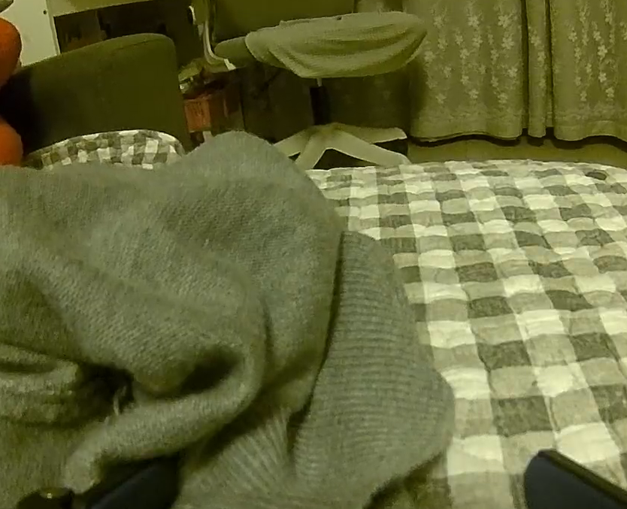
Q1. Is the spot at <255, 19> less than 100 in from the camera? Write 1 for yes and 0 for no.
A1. 1

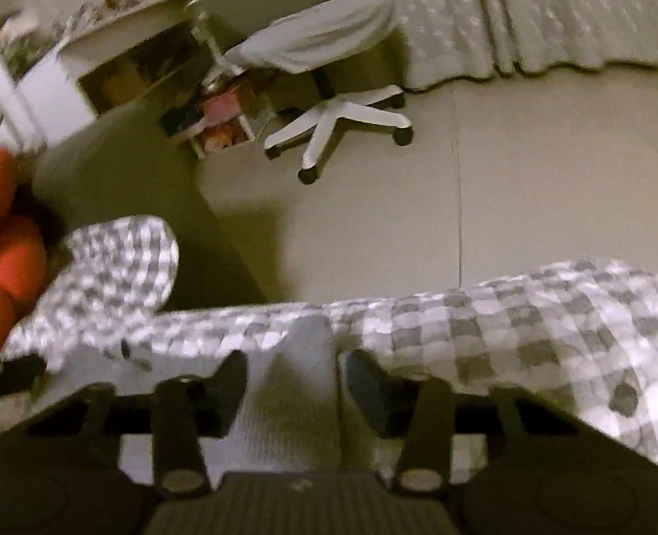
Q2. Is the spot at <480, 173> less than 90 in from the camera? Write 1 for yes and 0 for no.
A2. 1

